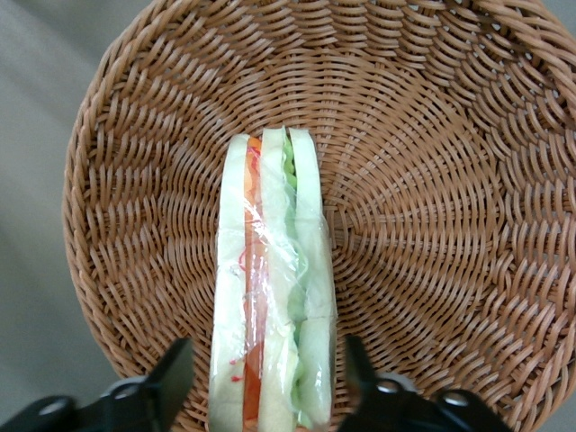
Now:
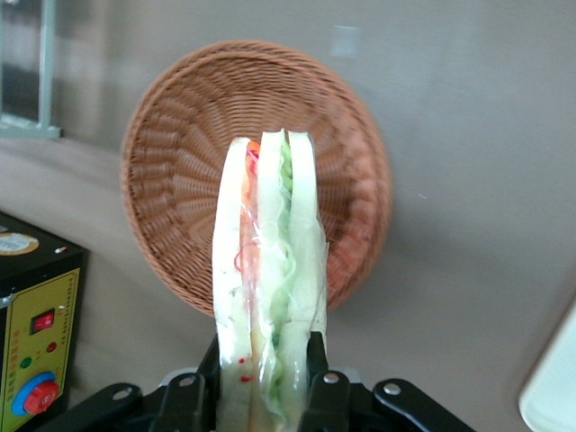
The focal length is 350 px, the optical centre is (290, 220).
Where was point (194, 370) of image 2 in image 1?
on the gripper
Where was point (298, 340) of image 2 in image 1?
moved
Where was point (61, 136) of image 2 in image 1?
out of view
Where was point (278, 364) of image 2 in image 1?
moved
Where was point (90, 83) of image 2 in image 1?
out of view
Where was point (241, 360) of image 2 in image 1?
moved
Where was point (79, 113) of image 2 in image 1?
out of view
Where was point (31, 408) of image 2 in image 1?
out of view
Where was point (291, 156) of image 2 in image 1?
moved
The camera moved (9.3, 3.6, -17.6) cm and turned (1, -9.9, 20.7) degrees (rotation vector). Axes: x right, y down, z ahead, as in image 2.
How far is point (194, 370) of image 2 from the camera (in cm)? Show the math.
Same point in image 1: it moves with the camera, so can't triangulate
Estimated depth ~ 11.4 cm
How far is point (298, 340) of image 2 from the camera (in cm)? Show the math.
Same point in image 1: it moved, so can't triangulate
Estimated depth ~ 13.0 cm
